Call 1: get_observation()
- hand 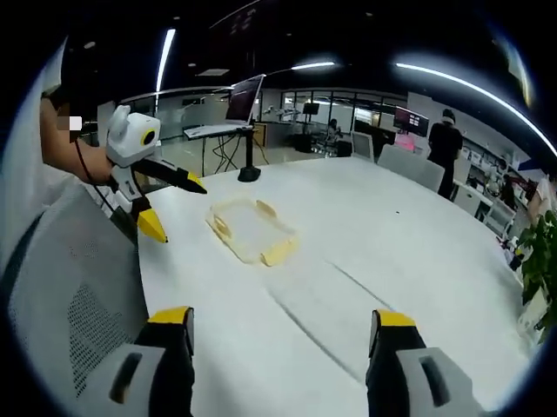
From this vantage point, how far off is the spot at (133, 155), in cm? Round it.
The camera is 18 centimetres from the spot at (133, 155).

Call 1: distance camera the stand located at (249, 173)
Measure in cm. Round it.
It's roughly 54 centimetres from the lens.

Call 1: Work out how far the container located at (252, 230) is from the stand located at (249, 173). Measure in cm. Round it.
About 26 centimetres, straight-line.

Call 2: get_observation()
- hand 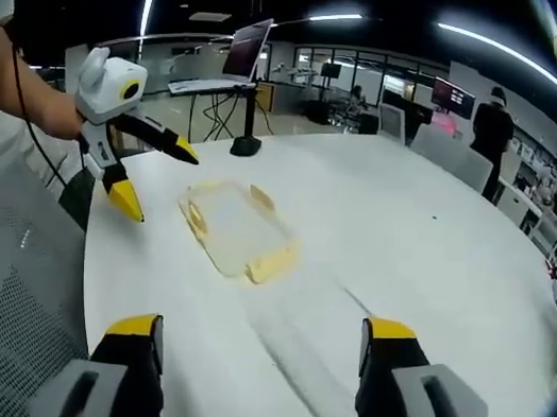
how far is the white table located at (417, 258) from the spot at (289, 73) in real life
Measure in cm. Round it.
It's about 530 centimetres.

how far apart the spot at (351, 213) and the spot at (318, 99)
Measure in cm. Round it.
Roughly 483 centimetres.

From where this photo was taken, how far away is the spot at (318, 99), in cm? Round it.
447 centimetres, roughly.

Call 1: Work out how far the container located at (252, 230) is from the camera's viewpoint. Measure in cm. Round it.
It's roughly 33 centimetres from the lens.

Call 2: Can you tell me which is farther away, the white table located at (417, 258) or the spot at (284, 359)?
Probably the white table located at (417, 258).

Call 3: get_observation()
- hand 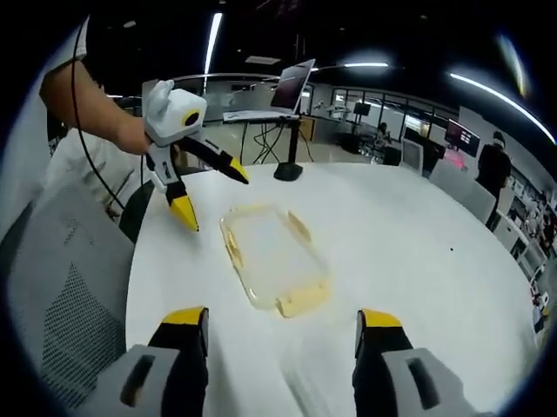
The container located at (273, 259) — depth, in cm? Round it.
The camera is 24 centimetres from the container located at (273, 259).

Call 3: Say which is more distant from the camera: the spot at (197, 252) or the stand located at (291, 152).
The stand located at (291, 152) is the more distant one.

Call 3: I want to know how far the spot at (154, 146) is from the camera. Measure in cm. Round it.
Roughly 19 centimetres from the viewpoint.

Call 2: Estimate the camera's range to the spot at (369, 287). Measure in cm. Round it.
About 24 centimetres from the camera.

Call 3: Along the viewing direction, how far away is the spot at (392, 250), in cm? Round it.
27 centimetres, roughly.

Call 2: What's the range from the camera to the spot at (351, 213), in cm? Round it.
Roughly 37 centimetres from the viewpoint.

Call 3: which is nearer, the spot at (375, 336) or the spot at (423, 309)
Closer: the spot at (375, 336)

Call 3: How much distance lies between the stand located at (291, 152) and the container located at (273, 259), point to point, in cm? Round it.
71 centimetres or so.

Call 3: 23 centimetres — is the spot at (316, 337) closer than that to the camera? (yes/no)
Yes

